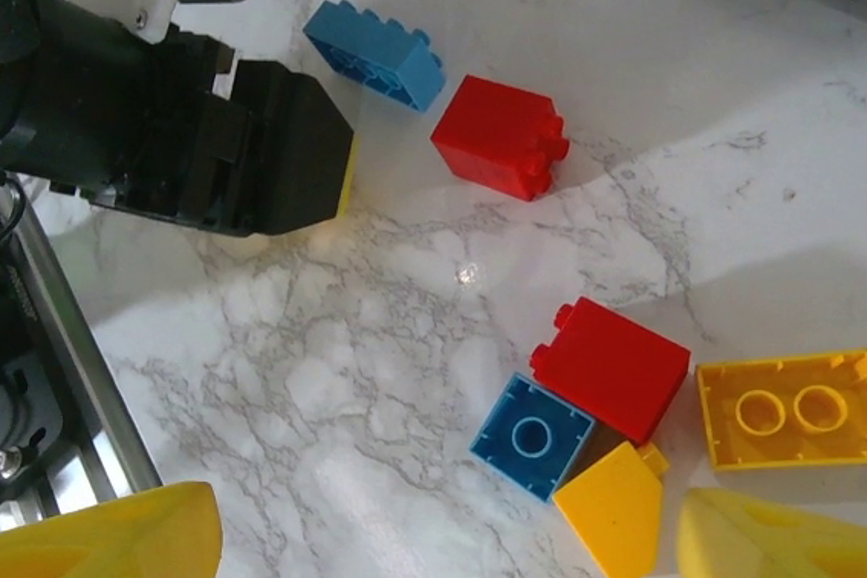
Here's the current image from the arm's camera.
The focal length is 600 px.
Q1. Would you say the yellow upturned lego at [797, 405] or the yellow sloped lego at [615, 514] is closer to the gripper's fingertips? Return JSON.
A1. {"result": "yellow sloped lego"}

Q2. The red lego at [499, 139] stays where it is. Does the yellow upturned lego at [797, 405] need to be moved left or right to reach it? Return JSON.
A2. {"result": "left"}

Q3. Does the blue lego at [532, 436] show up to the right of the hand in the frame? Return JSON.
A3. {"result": true}

